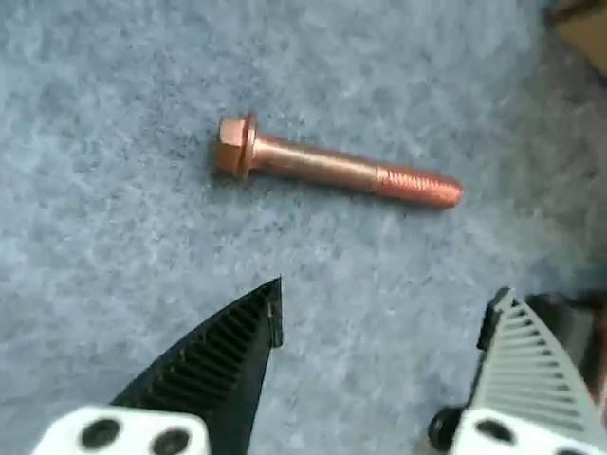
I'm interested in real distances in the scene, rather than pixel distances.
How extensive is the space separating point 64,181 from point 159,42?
0.044m

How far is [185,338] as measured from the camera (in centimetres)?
9.8

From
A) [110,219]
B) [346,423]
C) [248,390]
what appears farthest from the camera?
[346,423]

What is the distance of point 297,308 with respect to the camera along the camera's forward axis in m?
0.129

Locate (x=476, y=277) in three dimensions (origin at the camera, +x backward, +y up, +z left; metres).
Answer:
(-0.135, -0.017, -0.057)

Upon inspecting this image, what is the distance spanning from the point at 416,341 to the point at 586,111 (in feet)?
0.285

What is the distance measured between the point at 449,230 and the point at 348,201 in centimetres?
3.3

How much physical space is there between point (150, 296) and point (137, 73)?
6.0cm

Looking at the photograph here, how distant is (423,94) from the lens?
121 mm

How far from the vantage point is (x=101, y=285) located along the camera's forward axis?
0.392ft

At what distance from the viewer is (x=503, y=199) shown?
13.1 cm

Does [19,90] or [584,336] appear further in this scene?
[584,336]

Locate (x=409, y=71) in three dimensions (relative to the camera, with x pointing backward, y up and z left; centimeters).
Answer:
(-12.0, 4.2, -3.1)

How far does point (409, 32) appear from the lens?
0.118m

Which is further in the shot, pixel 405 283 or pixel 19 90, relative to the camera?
pixel 405 283

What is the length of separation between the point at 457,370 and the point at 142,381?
0.102 m

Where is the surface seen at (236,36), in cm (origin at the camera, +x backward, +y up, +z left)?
(-11.2, 4.8, 1.6)

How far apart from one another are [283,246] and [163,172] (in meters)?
0.039

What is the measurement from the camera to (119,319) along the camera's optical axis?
12.2cm

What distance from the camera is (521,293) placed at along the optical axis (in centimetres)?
13.9

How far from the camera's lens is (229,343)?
9.8cm

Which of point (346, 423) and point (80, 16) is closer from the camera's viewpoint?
point (80, 16)

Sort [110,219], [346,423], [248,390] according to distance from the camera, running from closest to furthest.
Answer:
[248,390] < [110,219] < [346,423]
